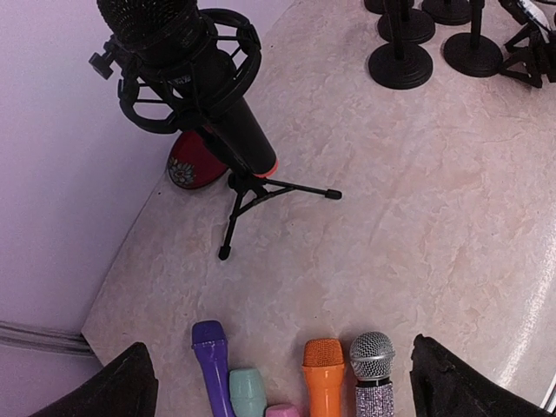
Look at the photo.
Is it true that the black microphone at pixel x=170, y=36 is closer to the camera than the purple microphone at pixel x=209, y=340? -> yes
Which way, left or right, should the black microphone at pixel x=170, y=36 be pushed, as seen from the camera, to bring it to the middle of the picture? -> right
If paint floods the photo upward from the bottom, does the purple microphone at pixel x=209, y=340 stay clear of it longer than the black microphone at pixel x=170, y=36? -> no
